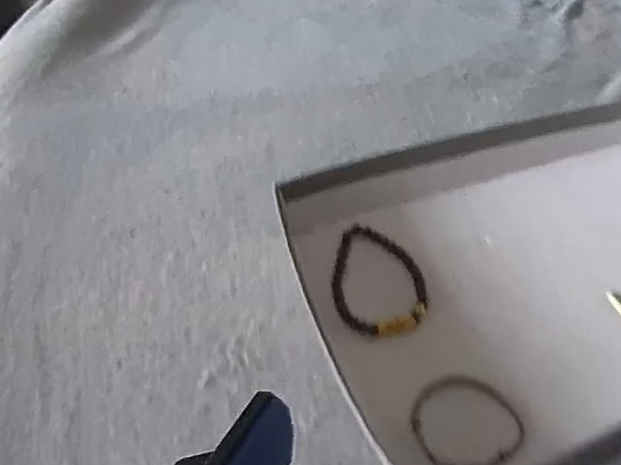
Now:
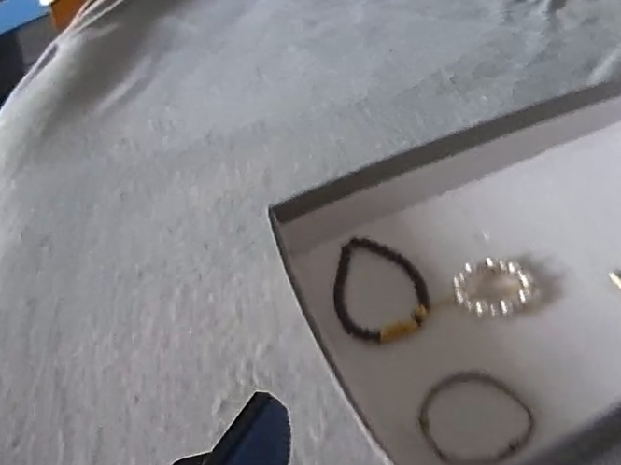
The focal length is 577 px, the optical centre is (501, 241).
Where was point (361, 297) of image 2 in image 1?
[360, 287]
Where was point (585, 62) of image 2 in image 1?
[597, 76]
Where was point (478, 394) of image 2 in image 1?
[471, 399]
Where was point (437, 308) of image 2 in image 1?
[435, 308]
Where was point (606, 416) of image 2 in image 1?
[601, 438]
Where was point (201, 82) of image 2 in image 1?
[209, 41]
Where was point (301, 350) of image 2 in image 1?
[294, 334]
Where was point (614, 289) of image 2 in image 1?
[611, 310]
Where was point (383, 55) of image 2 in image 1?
[397, 40]
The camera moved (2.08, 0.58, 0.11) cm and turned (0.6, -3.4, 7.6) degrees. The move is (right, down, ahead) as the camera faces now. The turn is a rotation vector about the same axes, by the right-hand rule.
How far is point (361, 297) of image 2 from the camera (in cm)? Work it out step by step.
Same point in image 1: (360, 287)
Lens distortion: small
Without the rotation = (360, 287) rotated by (-0.6, 3.4, -7.6) degrees = (403, 308)
Disparity in x = 403 - 361 = 42 px
Pixels from centre = 403 - 501 = -98 px
Depth = (focal length * move right - pixels from centre * move ahead) / disparity = (577 * 2.08 - (-98) * 0.11) / 42 = (1200.16 - (-10.78)) / 42 = 1210.94 / 42 = 28.8 cm
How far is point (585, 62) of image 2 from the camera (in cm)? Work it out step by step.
Same point in image 1: (597, 76)
Lens distortion: too large to triangulate
Depth ~ 49.0 cm
